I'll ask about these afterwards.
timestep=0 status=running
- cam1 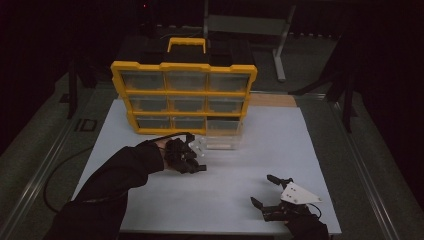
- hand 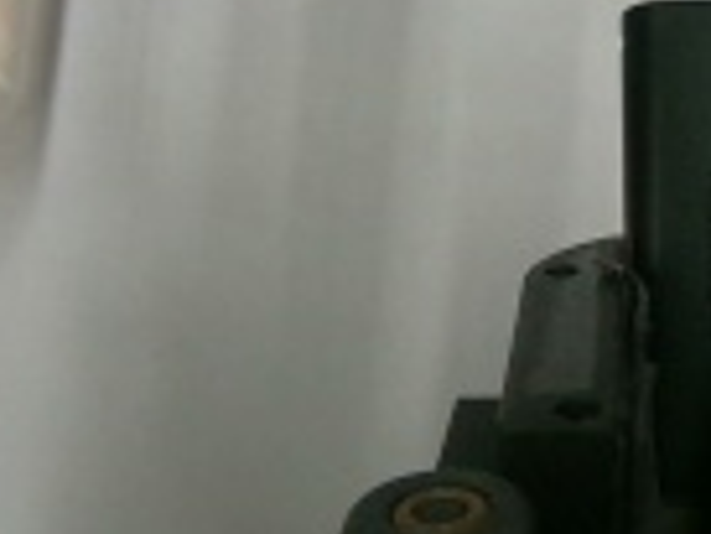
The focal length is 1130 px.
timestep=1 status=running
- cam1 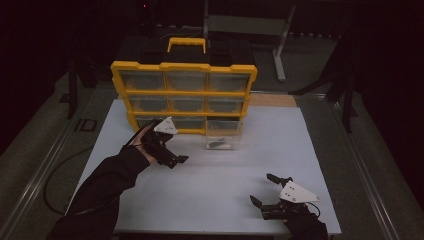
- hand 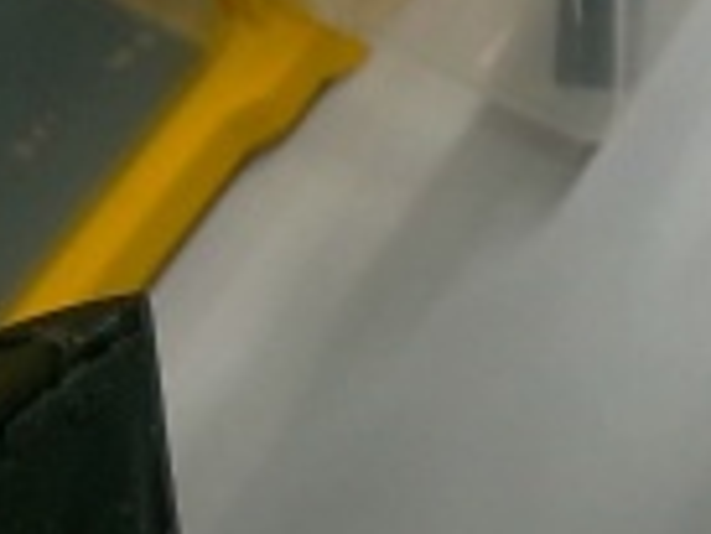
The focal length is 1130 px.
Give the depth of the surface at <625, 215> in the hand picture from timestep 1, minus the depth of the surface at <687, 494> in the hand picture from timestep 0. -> 0.150 m.
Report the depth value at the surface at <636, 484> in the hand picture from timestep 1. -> 0.215 m.
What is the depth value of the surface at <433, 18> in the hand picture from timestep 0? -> 0.208 m.
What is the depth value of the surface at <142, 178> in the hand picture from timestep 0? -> 0.218 m.
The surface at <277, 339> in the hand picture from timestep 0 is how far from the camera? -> 0.207 m.
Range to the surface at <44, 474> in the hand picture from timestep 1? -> 0.076 m.
